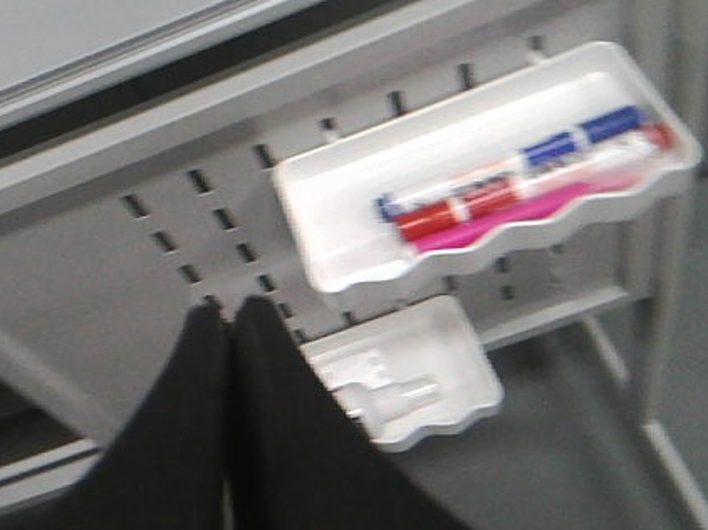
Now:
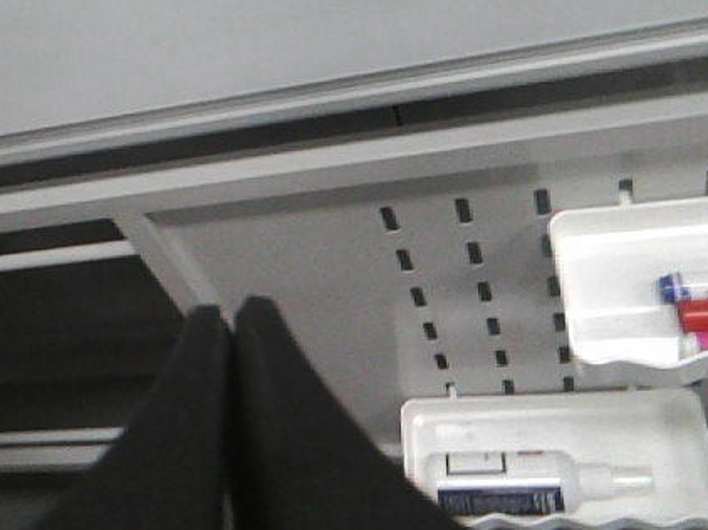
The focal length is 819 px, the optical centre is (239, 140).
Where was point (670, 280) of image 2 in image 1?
[382, 201]
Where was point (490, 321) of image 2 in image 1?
[262, 279]
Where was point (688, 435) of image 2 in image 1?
[457, 336]
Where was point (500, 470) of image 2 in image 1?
hidden
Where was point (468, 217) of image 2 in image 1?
[206, 186]
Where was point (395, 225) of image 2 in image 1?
[141, 211]
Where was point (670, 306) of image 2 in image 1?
[391, 223]
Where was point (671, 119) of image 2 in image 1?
[344, 57]
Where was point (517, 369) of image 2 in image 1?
[303, 317]
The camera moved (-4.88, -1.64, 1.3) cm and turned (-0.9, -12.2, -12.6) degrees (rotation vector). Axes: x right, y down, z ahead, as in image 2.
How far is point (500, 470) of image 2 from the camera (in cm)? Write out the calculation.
Same point in image 1: hidden, so can't triangulate
Depth: about 55.7 cm
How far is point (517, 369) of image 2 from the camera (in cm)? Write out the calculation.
Same point in image 1: (303, 317)
Lens distortion: small
Without the rotation = (303, 317) rotated by (0.9, 12.2, 12.6) degrees = (441, 339)
Shift in x = 441 - 517 = -76 px
Pixels from centre = 441 - 239 = 202 px
Depth = (focal length * move right - pixels from centre * move ahead) / shift = (819 * (-4.88) - 202 * 1.3) / (-76) = (-3996.72 - 262.6) / (-76) = -4259.32 / (-76) = 56.0 cm
